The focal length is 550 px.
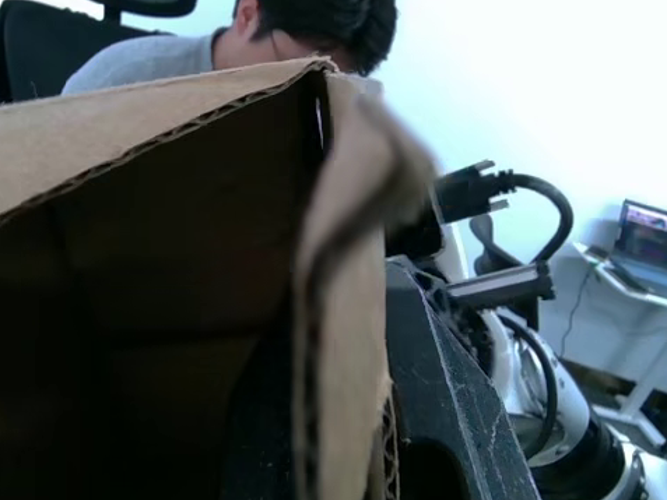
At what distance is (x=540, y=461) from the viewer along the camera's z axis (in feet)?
1.09

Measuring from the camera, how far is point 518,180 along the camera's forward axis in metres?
0.22

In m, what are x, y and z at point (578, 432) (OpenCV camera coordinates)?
(0.139, 0.104, 0.331)

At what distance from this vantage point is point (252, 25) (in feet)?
2.59

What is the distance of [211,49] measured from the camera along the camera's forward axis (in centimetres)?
83.7

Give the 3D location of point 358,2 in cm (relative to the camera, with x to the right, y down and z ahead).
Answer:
(3.5, -34.8, 76.1)

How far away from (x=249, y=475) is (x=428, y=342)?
2.8cm

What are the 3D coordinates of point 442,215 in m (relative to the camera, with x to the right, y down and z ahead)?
(0.043, -0.014, 0.222)

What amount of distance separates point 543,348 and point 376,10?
61.1 centimetres

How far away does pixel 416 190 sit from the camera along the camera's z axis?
0.07 m

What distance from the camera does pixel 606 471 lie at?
0.34 meters

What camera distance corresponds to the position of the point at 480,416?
0.07 m

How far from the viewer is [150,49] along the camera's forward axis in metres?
0.84

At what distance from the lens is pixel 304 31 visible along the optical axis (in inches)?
30.03
